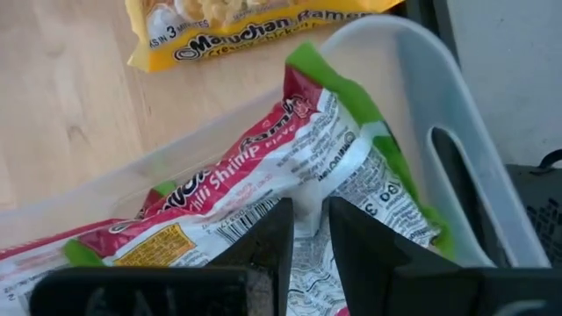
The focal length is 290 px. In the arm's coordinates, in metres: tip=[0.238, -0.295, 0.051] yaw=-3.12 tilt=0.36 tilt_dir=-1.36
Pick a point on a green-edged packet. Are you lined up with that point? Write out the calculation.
Green-edged packet: pixel (306, 167)
Going straight down, the gripper lands at: (309, 209)
Gap right in the picture ≈ -0.001 m
Gap up in the picture ≈ 0.017 m
Picture right, in the arm's axes = (cos(yaw), sin(yaw)) = (cos(-3.12), sin(-3.12)) = (-1.000, -0.022)
Picture up, in the arm's axes = (-sin(yaw), cos(yaw)) = (0.022, -1.000)
Move = gap right × picture right + gap up × picture up = -0.001 × (-1.000, -0.022) + 0.017 × (0.022, -1.000) = (0.001, -0.017) m
Target = tip + move = (0.238, -0.295) + (0.001, -0.017) = (0.239, -0.312) m
Distance to move = √(0.001² + (-0.017)²) = 0.017 m
Lined up (within 0.02 m)? 0.017 < 0.02, so yes
